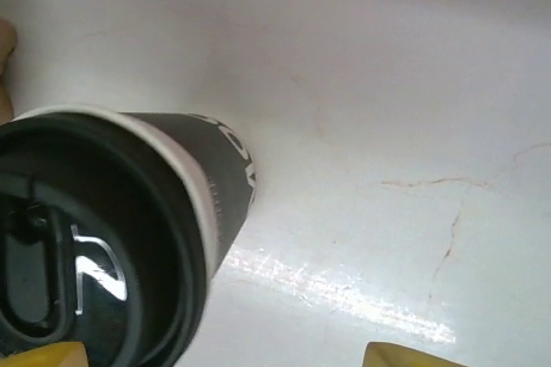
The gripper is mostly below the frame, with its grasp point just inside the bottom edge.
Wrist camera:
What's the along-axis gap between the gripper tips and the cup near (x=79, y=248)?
about 32mm
